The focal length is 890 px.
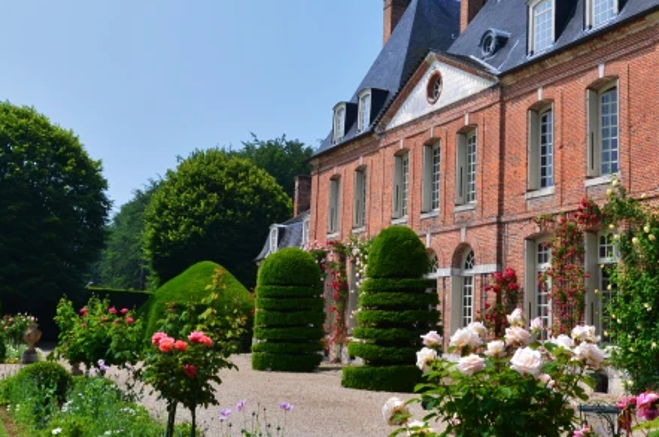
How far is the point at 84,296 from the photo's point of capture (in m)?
37.6

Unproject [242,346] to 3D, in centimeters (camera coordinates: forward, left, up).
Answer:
(2953, 278, -414)

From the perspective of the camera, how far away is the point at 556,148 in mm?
16365

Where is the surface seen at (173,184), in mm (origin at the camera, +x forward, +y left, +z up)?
(43362, 7388, 1673)

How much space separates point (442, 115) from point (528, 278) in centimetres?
517

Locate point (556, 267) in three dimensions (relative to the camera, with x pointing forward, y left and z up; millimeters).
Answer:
(15811, -4112, -898)

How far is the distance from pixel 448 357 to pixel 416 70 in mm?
17609

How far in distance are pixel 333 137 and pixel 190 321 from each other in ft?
61.2

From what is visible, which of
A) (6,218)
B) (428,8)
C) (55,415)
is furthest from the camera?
(6,218)

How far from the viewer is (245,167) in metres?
44.3

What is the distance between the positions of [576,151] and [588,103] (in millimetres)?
895

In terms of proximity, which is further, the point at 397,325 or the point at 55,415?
the point at 397,325

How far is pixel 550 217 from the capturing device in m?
16.2

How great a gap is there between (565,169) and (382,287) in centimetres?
432

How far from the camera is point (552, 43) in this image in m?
16.8

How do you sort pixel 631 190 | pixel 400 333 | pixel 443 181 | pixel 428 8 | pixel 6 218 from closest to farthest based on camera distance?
pixel 631 190
pixel 400 333
pixel 443 181
pixel 428 8
pixel 6 218

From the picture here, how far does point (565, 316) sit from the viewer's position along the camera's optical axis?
15626mm

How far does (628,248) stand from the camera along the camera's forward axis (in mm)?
14028

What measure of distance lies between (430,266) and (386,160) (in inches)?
182

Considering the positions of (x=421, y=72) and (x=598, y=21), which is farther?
(x=421, y=72)

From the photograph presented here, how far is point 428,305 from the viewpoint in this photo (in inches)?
697

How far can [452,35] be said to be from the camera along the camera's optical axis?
26207 millimetres

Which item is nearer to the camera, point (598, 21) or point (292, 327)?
point (598, 21)
